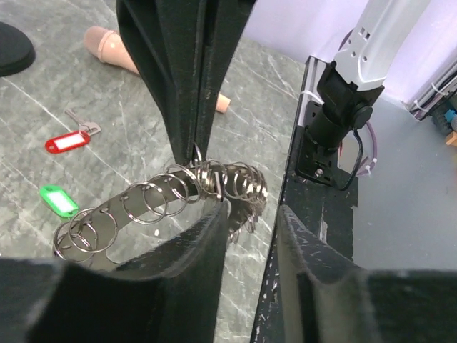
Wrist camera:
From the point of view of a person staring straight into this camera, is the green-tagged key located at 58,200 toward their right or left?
right

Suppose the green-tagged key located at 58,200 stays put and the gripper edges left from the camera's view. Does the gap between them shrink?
yes

